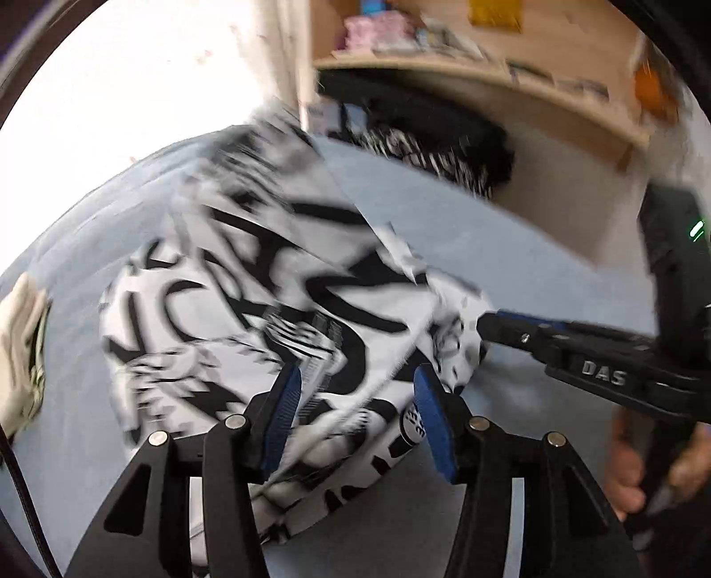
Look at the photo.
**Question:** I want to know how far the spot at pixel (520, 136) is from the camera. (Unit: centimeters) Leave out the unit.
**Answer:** 68.3

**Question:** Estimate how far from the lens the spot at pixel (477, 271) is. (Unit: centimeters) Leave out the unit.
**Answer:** 22.6

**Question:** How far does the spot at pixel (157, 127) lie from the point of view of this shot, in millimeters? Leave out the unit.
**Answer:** 750

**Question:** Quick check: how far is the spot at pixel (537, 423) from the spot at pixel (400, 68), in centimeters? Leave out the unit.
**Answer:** 108.0

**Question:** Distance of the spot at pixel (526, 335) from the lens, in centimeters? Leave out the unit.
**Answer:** 12.6

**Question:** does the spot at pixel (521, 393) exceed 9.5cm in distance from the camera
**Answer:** yes

